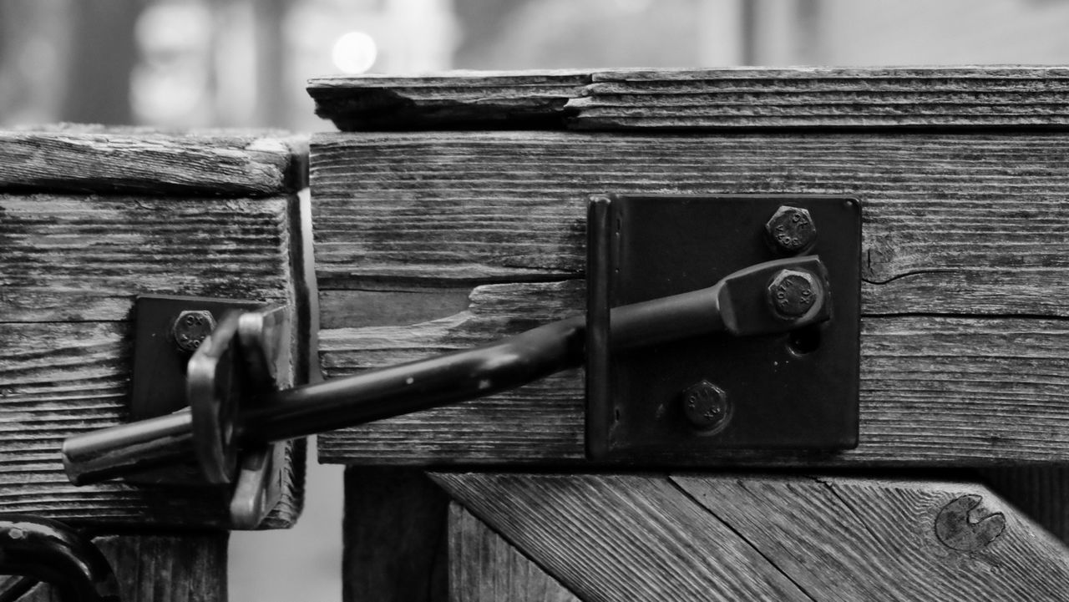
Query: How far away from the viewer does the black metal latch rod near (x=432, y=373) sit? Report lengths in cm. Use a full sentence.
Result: The camera sees the black metal latch rod near (x=432, y=373) at a depth of 42 centimeters.
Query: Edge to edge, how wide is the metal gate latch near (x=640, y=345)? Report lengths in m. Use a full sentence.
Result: In reality, the metal gate latch near (x=640, y=345) is 0.10 meters wide.
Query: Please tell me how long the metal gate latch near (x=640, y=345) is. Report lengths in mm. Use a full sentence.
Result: From one end to the other, the metal gate latch near (x=640, y=345) is roughly 305 millimeters.
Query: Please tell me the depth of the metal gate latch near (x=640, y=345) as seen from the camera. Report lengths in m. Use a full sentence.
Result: The metal gate latch near (x=640, y=345) lies at roughly 0.44 meters from the camera.
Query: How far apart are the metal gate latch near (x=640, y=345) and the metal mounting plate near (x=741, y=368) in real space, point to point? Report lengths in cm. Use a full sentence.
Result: The 3D distance between the metal gate latch near (x=640, y=345) and the metal mounting plate near (x=741, y=368) comes to 5 centimeters.
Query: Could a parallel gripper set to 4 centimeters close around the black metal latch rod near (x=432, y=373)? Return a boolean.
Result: true
